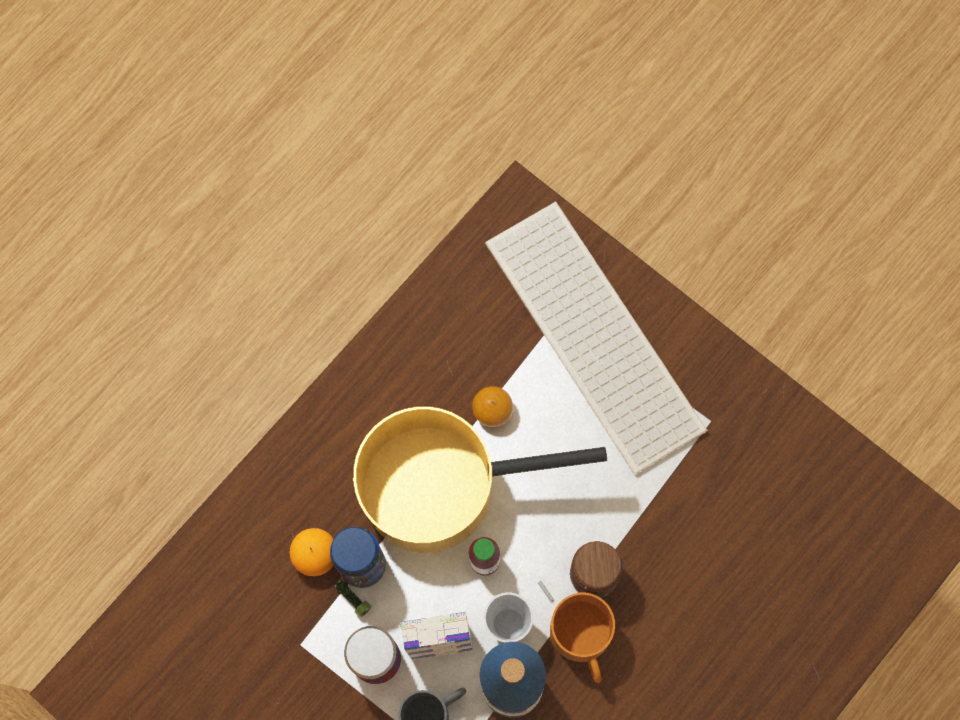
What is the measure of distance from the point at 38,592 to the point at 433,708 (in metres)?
1.272

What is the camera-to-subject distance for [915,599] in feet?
7.818

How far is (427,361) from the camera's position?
249.4 centimetres

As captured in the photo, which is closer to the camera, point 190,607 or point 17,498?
point 190,607

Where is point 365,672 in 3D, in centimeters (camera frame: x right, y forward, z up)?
(-16.0, 225.9, -43.8)

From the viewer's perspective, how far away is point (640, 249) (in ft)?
11.411

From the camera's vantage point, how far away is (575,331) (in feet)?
8.155

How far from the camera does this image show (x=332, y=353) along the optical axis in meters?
3.429

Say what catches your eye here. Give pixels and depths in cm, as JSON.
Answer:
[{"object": "bottle", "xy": [512, 679], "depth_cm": 205.5}, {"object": "keyboard", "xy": [596, 338], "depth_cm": 247.9}]

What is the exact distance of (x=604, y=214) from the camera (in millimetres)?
3501

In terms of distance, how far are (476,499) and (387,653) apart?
288 millimetres

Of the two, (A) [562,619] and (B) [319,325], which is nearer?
(A) [562,619]

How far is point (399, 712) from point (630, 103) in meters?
1.737

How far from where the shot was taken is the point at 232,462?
3.370 meters

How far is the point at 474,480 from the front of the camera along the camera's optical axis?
95.93 inches

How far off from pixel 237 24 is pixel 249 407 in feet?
2.925

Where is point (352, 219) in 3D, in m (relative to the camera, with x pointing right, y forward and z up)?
(-0.277, 3.509, 0.306)

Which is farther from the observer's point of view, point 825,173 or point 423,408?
point 825,173
